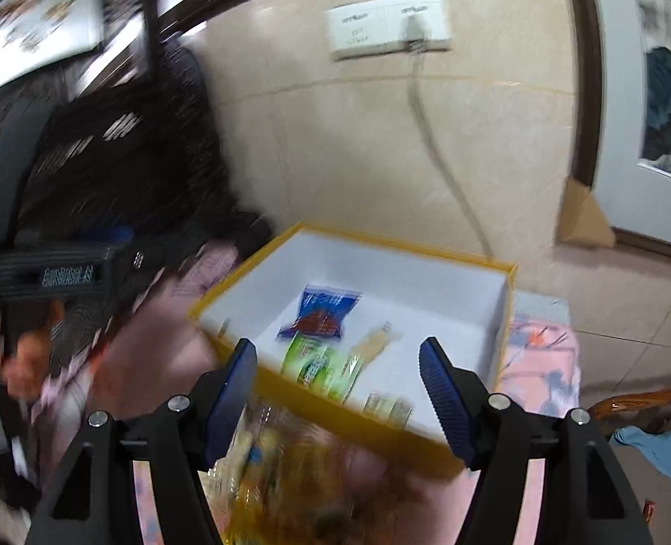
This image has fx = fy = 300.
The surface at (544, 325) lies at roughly 36.4 cm from the camera.
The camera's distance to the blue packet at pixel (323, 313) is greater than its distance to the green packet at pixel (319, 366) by 6.3 cm.
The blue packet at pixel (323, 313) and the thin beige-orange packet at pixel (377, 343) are 8.4 cm apart.
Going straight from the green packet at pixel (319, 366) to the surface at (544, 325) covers 33.2 cm.
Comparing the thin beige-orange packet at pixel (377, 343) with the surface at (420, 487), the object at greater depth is the thin beige-orange packet at pixel (377, 343).
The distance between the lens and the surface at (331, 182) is 50.0 cm.
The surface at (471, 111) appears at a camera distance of 32.8 cm.
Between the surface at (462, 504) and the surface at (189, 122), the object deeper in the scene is the surface at (189, 122).
